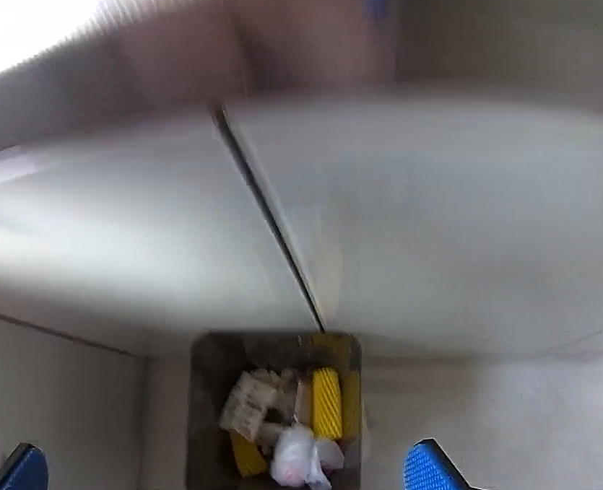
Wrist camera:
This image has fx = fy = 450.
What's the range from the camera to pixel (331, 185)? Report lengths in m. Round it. 0.18 meters
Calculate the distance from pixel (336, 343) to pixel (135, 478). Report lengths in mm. 515 millimeters
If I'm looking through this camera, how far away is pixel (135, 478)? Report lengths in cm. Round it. 72 centimeters
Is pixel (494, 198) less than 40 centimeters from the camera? Yes
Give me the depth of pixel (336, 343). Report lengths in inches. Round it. 21 inches
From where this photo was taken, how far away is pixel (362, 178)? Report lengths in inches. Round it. 7 inches
